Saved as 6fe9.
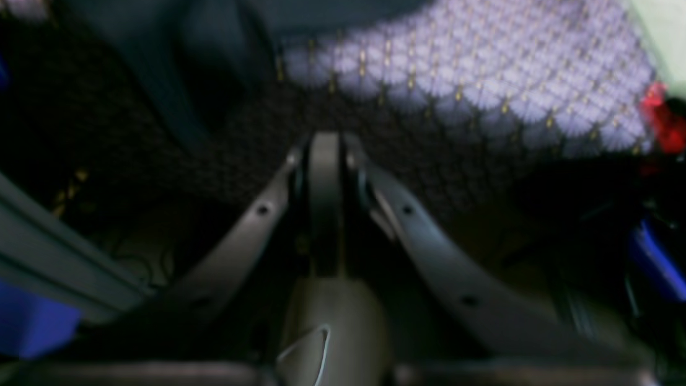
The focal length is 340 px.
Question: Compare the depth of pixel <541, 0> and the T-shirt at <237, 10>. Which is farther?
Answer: I think pixel <541, 0>.

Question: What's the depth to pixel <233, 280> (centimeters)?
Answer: Depth: 6.1 cm.

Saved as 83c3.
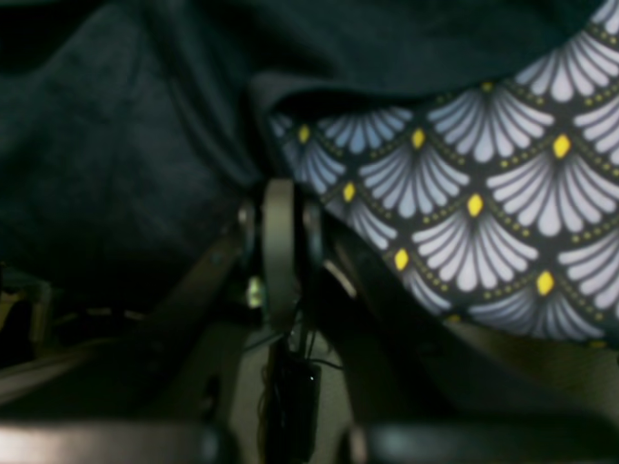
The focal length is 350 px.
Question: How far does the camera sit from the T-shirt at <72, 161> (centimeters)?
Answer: Depth: 14.3 cm.

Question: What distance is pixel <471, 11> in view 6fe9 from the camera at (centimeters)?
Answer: That's 29.3 cm.

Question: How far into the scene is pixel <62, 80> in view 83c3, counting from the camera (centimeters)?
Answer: Roughly 14.1 cm.

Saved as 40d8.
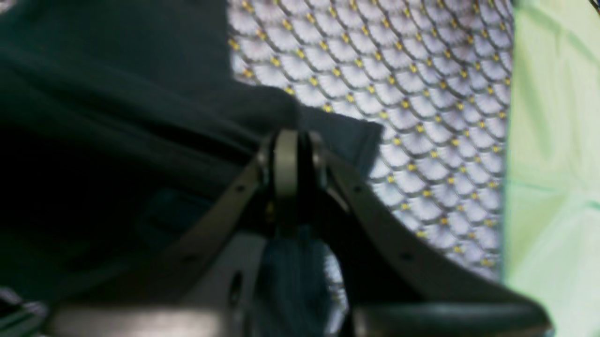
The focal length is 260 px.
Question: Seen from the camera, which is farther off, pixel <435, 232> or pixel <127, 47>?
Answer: The farther one is pixel <435, 232>.

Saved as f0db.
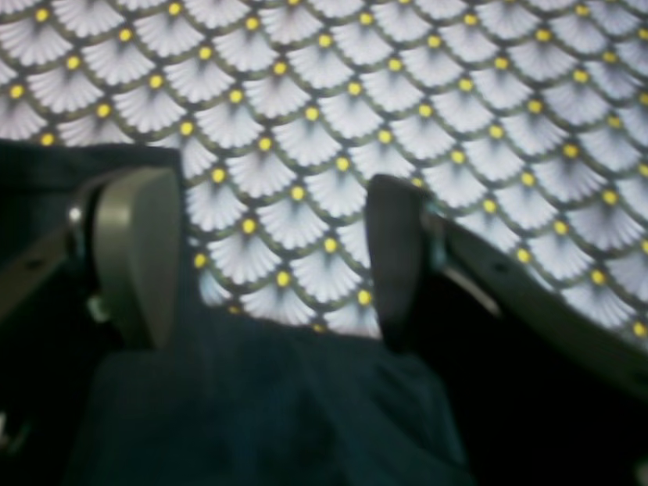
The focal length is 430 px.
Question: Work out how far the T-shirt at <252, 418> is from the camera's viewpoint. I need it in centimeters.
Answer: It's roughly 16.9 cm from the lens.

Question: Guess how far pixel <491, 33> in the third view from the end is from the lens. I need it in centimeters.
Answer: It's 10.7 cm away.

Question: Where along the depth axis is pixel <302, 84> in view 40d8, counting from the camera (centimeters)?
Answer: Roughly 22.9 cm from the viewpoint.

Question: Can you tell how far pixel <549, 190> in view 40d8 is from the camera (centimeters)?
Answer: Roughly 30.4 cm.

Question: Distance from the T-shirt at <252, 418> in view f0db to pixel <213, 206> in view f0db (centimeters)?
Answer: 8.8 cm

